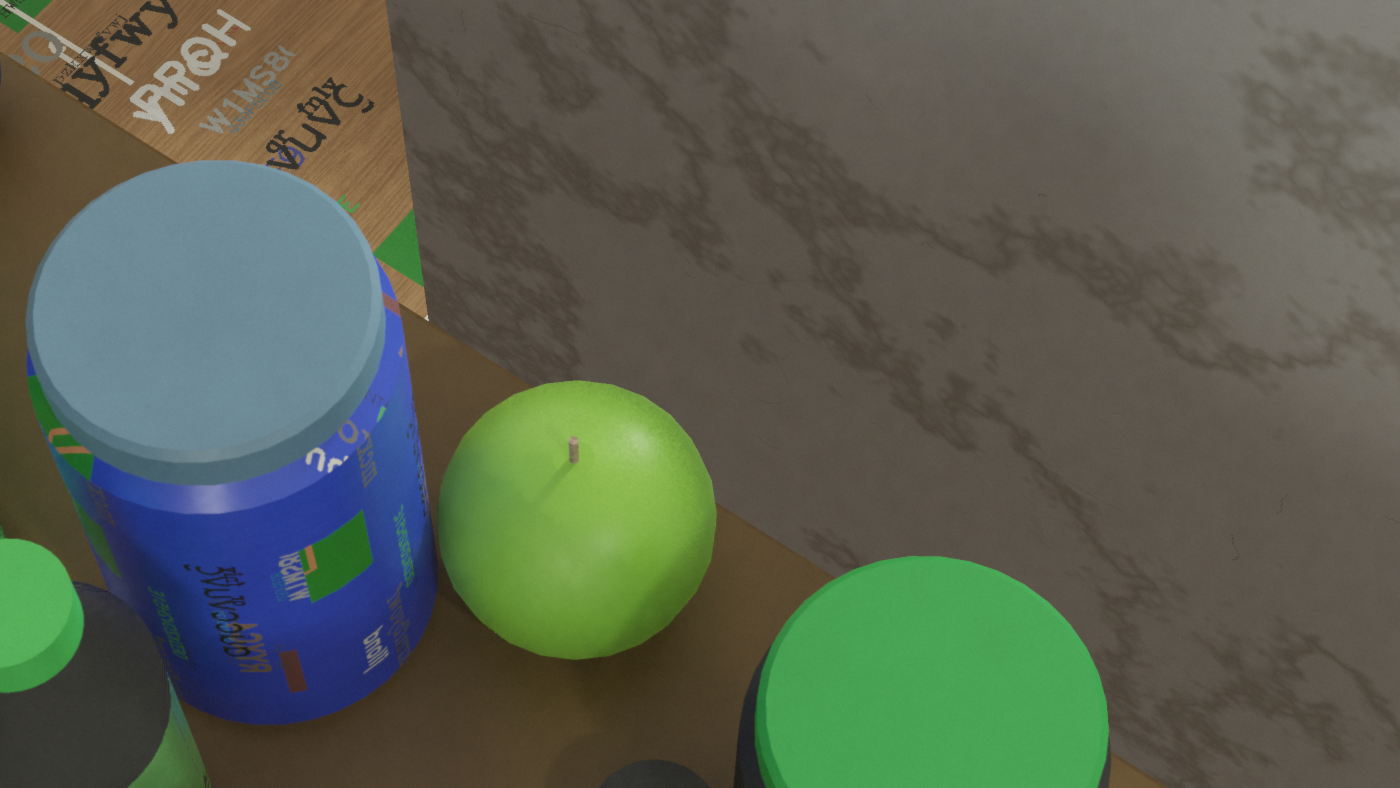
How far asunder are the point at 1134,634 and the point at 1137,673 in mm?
34

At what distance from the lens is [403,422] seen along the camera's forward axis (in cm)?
61.4

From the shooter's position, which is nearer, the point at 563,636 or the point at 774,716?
the point at 774,716

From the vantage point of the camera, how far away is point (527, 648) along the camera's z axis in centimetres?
68.1

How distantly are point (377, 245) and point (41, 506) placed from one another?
0.96 metres

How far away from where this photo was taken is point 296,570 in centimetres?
61.4

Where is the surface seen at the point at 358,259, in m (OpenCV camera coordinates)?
(-0.077, -0.030, 0.589)

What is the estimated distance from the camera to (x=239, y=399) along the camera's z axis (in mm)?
571

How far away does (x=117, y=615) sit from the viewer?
58.6 centimetres

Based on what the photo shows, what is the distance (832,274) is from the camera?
42.85 inches

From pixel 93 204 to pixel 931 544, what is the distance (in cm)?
68.5

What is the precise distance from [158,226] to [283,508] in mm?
71

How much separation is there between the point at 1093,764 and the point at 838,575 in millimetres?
729

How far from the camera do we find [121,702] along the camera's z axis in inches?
22.71

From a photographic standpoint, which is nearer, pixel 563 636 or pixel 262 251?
pixel 262 251

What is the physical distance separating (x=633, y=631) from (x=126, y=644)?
0.14 metres

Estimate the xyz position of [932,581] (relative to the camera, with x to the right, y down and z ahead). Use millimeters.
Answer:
(54, 44, 605)

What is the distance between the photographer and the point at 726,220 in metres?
1.11

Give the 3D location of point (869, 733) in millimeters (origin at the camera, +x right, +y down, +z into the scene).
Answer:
(38, 76, 586)

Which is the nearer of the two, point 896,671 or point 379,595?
point 896,671

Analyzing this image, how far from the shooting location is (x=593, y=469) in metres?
0.66
